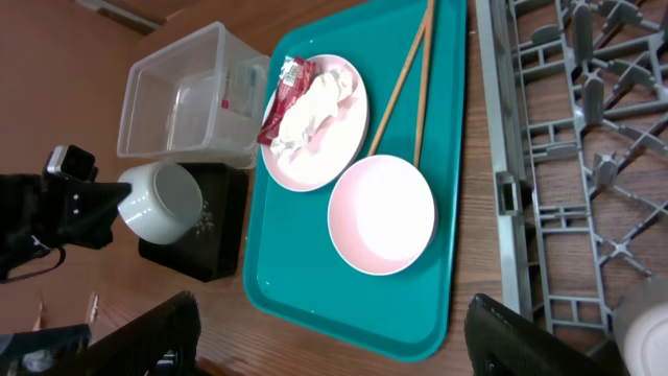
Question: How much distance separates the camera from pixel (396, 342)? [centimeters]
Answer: ~35.7 cm.

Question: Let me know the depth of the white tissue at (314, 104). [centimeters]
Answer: ~44.5 cm.

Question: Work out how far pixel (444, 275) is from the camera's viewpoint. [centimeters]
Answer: ~33.4 cm.

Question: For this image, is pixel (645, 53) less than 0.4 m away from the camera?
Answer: Yes.

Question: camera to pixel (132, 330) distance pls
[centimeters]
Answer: ~7.0 cm.

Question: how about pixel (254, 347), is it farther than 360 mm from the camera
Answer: Yes.

